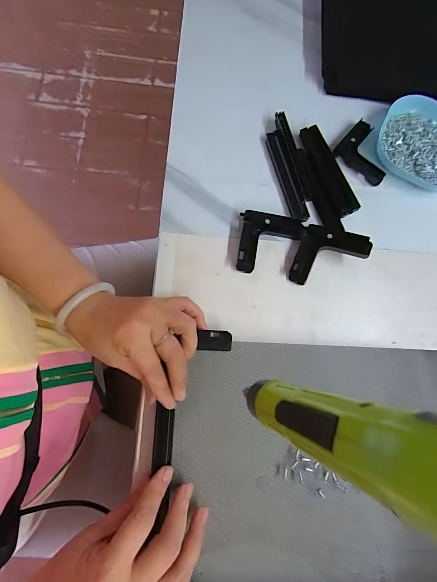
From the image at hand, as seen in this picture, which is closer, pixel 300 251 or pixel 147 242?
pixel 300 251

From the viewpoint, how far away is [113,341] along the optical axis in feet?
0.890

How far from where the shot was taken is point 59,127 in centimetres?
121.4

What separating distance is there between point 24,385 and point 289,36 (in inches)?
22.62

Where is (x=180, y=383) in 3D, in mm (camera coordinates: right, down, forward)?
(-36, 89, 290)

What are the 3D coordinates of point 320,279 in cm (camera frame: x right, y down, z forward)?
(12.1, -1.4, 35.8)

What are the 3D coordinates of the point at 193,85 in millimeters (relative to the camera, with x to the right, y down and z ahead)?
(-35, -282, 413)

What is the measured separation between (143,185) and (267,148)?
90.1 centimetres

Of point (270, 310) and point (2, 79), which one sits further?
point (2, 79)

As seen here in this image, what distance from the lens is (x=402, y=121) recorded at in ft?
1.380

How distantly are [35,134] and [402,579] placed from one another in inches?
63.03

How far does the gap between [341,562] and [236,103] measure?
537 millimetres

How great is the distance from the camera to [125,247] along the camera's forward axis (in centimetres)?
56.8

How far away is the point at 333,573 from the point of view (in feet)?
0.940

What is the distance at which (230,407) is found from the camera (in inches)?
12.63

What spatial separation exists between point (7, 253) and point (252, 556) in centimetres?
37.9

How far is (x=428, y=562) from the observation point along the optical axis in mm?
298

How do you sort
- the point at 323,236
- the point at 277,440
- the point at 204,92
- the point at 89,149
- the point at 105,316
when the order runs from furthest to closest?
the point at 89,149
the point at 204,92
the point at 323,236
the point at 277,440
the point at 105,316

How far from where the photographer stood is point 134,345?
0.269m

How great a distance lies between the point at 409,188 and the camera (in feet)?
1.304

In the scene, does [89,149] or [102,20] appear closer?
[89,149]

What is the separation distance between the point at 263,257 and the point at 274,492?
247 millimetres

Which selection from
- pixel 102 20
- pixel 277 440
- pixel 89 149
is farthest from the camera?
pixel 102 20
